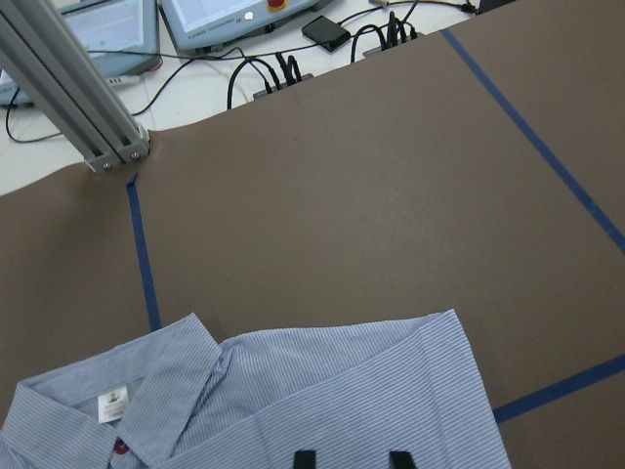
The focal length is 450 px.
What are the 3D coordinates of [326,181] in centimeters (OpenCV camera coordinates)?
(1.3, -5.2, 45.5)

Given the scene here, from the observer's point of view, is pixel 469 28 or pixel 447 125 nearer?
pixel 447 125

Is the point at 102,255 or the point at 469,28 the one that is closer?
the point at 102,255

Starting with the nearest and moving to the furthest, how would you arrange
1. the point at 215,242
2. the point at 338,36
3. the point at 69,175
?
the point at 215,242 < the point at 69,175 < the point at 338,36

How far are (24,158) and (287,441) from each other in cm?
62.3

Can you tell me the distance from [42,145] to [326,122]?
1.604 ft

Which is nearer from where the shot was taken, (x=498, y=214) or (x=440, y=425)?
(x=440, y=425)

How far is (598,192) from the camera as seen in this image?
40.1 centimetres

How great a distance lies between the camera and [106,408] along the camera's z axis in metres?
0.372

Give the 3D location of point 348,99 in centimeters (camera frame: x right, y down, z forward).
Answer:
(3.9, -15.0, 50.6)

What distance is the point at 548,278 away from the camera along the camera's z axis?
1.215ft

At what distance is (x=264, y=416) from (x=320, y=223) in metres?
0.178

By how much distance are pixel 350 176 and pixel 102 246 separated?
10.27 inches

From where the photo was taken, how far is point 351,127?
485mm

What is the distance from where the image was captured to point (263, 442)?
0.339 meters

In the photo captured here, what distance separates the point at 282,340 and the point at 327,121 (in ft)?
0.807

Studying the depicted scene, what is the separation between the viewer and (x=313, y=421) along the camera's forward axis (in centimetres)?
33.8

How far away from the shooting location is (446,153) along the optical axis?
0.448 m

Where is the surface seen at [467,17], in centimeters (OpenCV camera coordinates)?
(23.7, -33.3, 69.6)

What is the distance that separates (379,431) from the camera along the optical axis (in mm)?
329

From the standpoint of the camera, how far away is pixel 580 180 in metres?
0.410

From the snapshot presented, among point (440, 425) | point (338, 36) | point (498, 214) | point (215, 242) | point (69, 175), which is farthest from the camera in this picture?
point (338, 36)

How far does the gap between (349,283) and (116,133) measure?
0.289m
